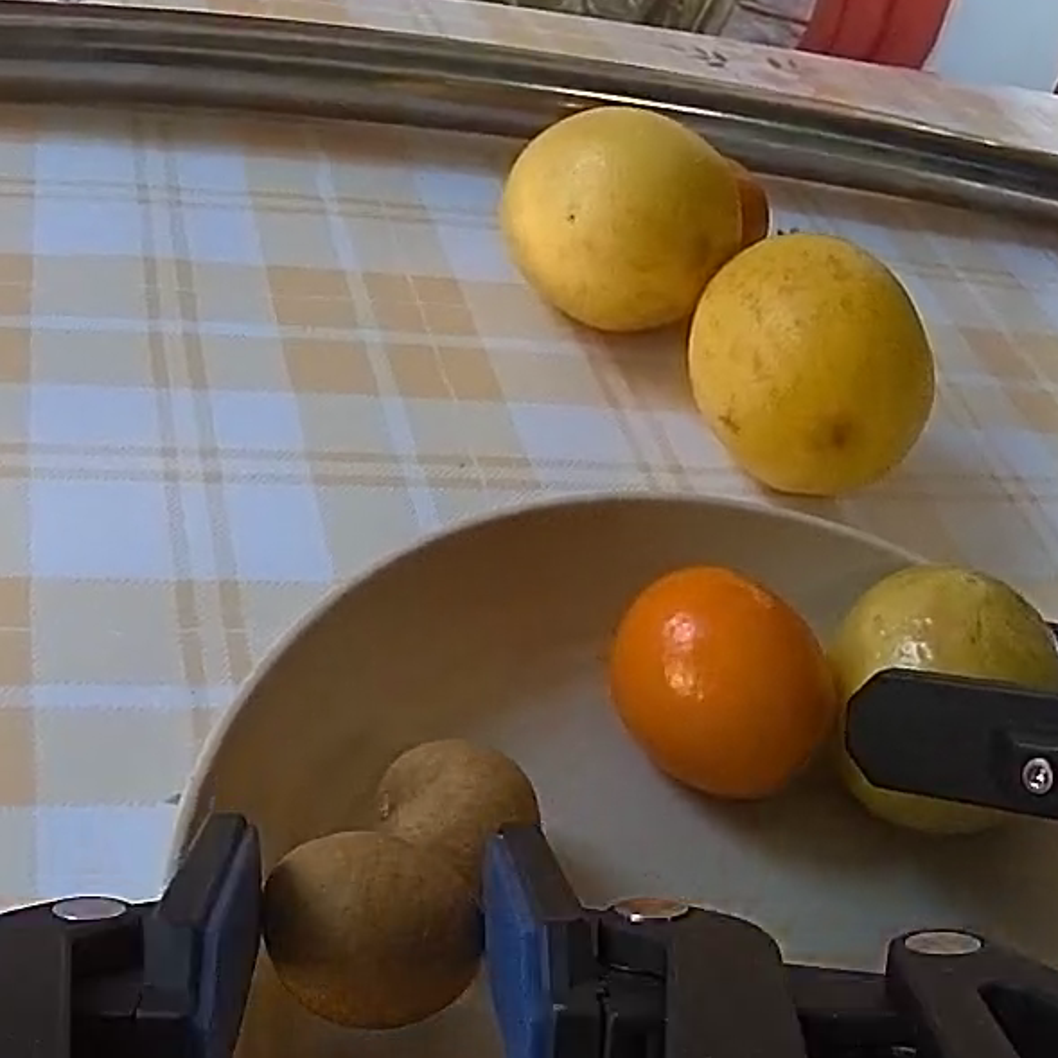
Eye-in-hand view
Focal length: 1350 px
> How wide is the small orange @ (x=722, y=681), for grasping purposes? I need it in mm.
37 mm.
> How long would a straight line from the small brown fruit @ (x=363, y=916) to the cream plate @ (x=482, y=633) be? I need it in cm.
8.7 cm.
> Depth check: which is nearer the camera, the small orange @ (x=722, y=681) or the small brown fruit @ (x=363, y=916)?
The small brown fruit.
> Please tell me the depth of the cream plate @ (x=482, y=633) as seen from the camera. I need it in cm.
21.1 cm.
